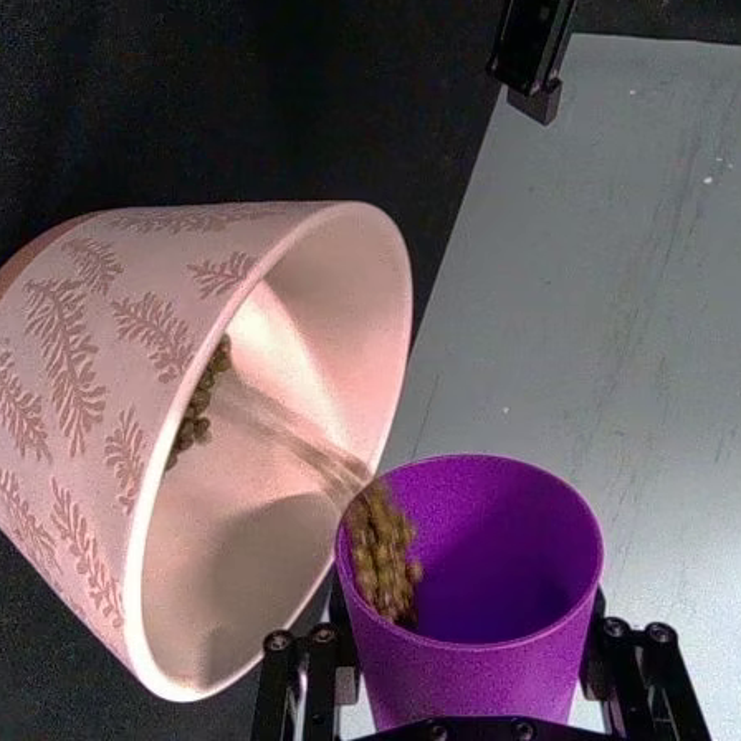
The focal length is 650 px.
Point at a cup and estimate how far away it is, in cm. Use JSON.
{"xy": [472, 583], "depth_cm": 16.3}
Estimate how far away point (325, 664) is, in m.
0.13
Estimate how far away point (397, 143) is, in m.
0.36
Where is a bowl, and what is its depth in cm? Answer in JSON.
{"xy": [90, 363], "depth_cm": 12.9}
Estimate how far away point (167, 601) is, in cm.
18.0
